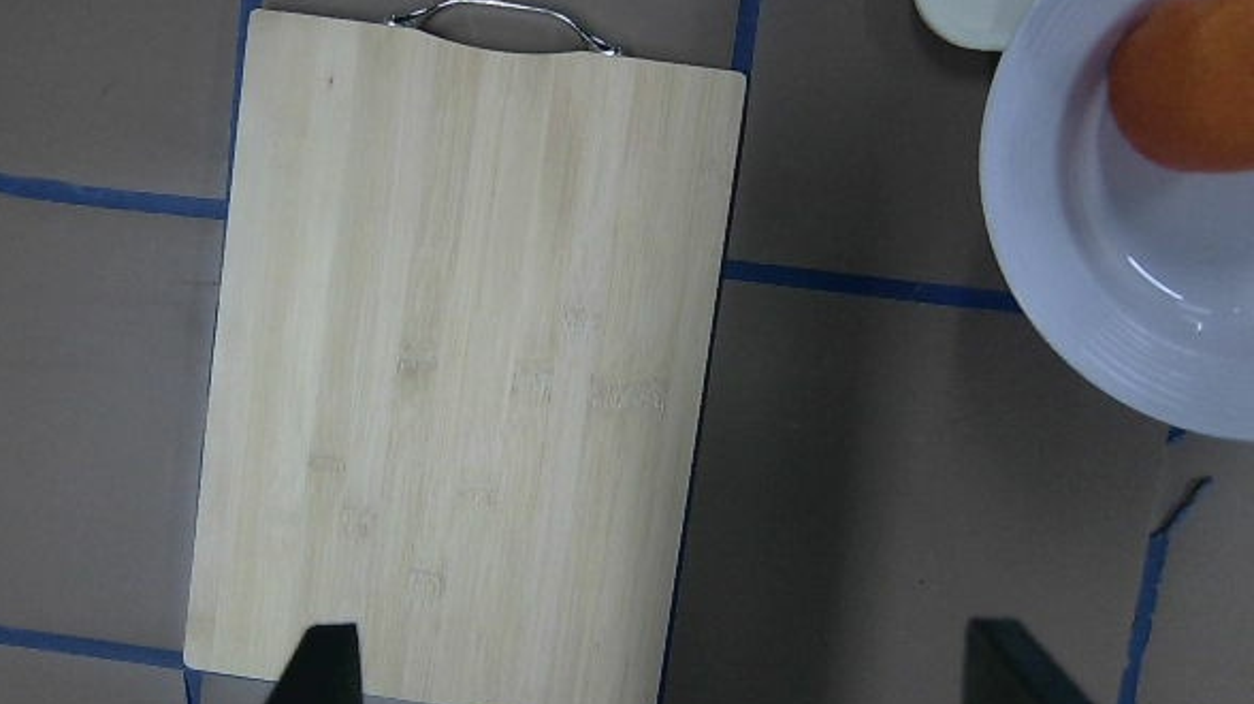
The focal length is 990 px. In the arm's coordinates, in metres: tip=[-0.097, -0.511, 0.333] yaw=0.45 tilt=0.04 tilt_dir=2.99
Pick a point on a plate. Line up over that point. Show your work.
Plate: at (1122, 254)
Going straight down, the gripper lands at: (623, 352)
Error right in the picture ≈ 0.220 m
Error up in the picture ≈ 0.047 m
Picture right, in the arm's axes = (cos(yaw), sin(yaw)) = (cos(0.45), sin(0.45)) = (0.900, 0.435)
Picture up, in the arm's axes = (-sin(yaw), cos(yaw)) = (-0.435, 0.900)
Move = error right × picture right + error up × picture up = 0.220 × (0.900, 0.435) + 0.047 × (-0.435, 0.900) = (0.178, 0.138) m
New position = tip + move = (-0.097, -0.511) + (0.178, 0.138) = (0.081, -0.373) m
Length of the move = √(0.178² + 0.138²) = 0.225 m
Lined up to begin with (within 0.02 m)? 0.225 ≥ 0.02, so no
